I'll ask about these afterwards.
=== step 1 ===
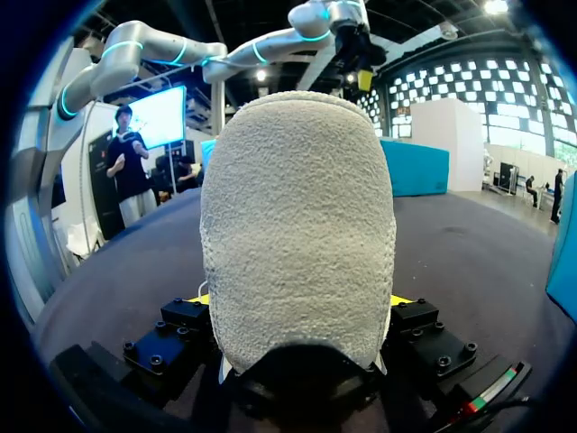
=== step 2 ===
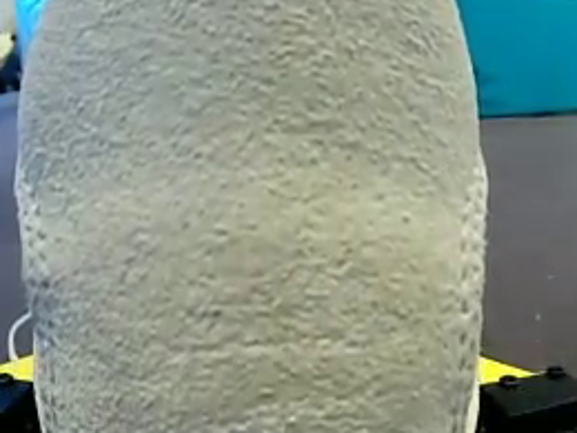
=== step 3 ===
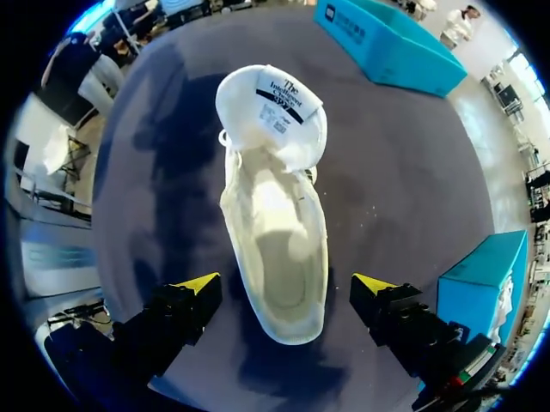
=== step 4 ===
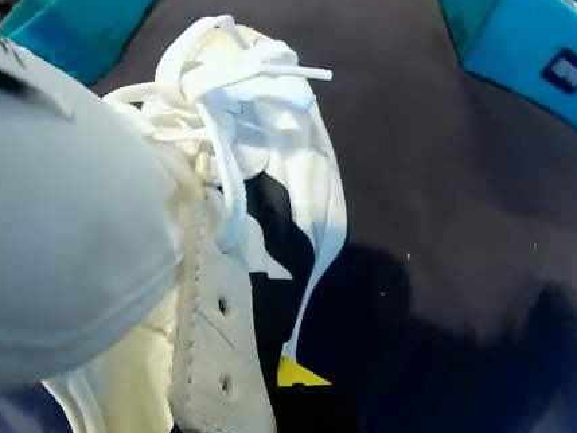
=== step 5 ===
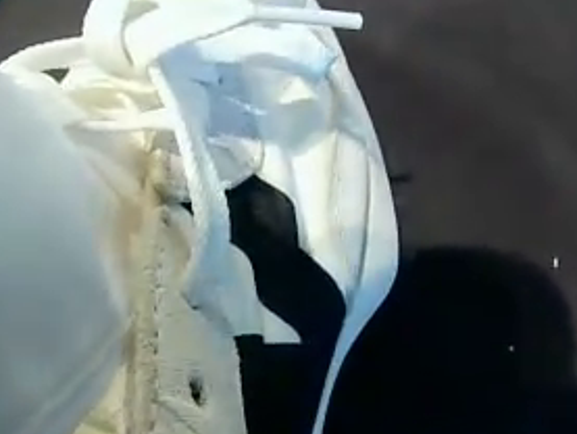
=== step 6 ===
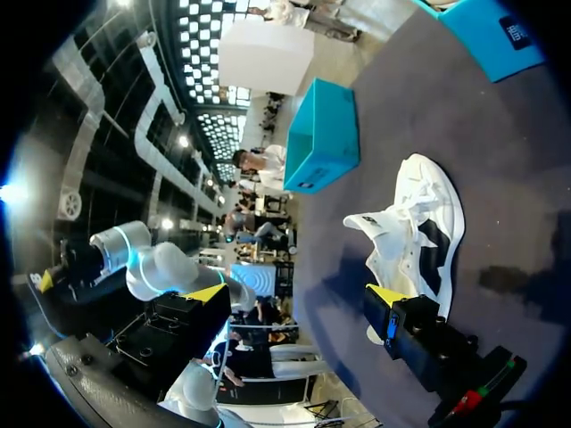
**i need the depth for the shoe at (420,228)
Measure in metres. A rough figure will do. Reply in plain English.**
It's about 0.2 m away.

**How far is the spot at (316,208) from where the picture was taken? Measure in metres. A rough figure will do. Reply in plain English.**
Around 0.8 m.

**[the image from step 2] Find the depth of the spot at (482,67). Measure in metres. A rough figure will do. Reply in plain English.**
0.4 m or so.

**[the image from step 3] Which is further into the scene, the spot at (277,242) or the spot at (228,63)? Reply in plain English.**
The spot at (228,63) lies farther out.

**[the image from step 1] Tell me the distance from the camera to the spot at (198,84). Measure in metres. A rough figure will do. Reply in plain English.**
Looks like 3.9 m.

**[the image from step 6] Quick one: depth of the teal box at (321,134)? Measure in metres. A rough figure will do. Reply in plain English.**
Roughly 0.5 m.

